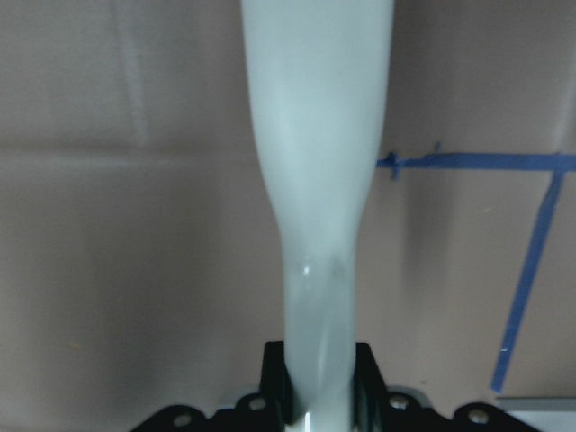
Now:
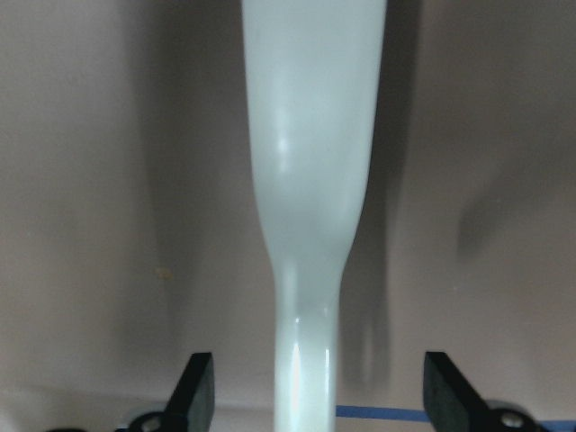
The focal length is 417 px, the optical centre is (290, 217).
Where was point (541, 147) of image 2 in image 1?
[468, 156]
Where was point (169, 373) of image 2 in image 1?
[155, 378]
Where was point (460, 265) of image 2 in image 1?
[410, 267]
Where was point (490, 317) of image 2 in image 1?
[443, 314]
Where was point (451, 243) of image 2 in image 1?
[399, 246]
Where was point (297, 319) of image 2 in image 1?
moved
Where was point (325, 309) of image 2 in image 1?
moved
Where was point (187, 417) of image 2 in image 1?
on the gripper
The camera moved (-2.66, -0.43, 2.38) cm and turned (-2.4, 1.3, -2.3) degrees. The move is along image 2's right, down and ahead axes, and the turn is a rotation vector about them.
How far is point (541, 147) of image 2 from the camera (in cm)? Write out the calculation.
Match in image 1: (468, 156)
Lens distortion: small
Corrected for the turn = (468, 156) rotated by (2.4, -1.3, 2.3) degrees = (461, 146)
Disparity in x = 461 − 541 = -80 px
Pixels from centre = 461 − 290 = 171 px
Depth = (focal length × move right − pixels from centre × move ahead) / disparity = (417 × (-2.66) − 171 × 2.38) / (-80) = (-1109.22 − 406.98) / (-80) = -1516.2 / (-80) = 19.0 cm
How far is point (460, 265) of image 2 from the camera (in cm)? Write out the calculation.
Match in image 1: (410, 267)
Lens distortion: small
Corrected for the turn = (410, 267) rotated by (2.4, -1.3, 2.3) degrees = (398, 254)
Disparity in x = 398 − 460 = -62 px
Pixels from centre = 398 − 290 = 108 px
Depth = (focal length × move right − pixels from centre × move ahead) / disparity = (417 × (-2.66) − 108 × 2.38) / (-62) = (-1109.22 − 257.04) / (-62) = -1366.26 / (-62) = 22.0 cm
